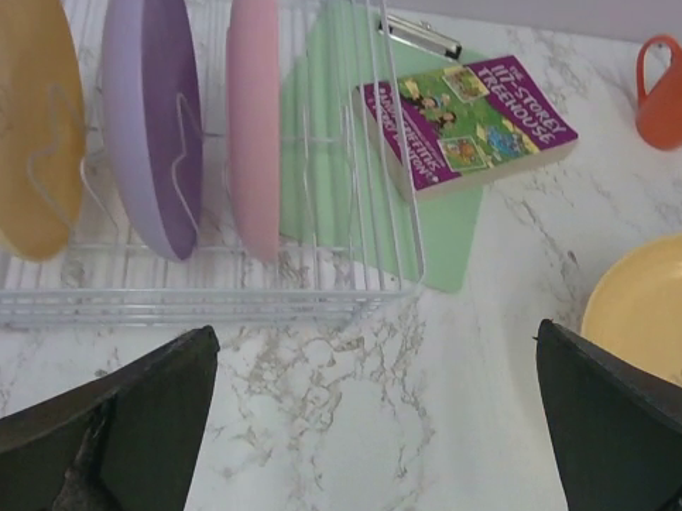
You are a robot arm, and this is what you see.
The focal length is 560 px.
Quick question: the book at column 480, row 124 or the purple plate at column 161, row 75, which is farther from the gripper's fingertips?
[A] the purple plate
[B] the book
[B] the book
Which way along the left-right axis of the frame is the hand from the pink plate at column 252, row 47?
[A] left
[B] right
[B] right
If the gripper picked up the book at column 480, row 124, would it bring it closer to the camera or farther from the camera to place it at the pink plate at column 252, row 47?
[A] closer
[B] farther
[A] closer
